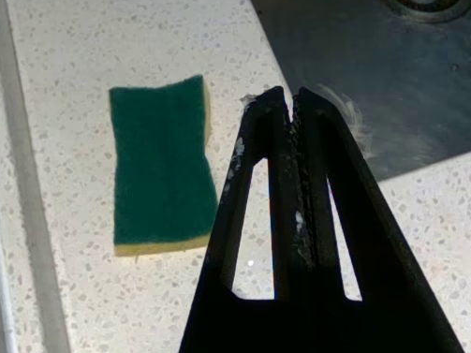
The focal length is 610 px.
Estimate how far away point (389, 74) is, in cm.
64.3
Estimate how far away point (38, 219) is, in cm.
32.0
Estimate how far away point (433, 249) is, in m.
0.32
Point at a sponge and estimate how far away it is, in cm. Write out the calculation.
Position in the image: (161, 166)
Opposite edges: (115, 170), (208, 161)
Apparent size = √((208 - 115)² + (170 - 161)²) = 93 px
True size ≈ 5.3 cm
Depth = focal length · true size / apparent size = 610 · 5.3 / 93 = 34.8 cm
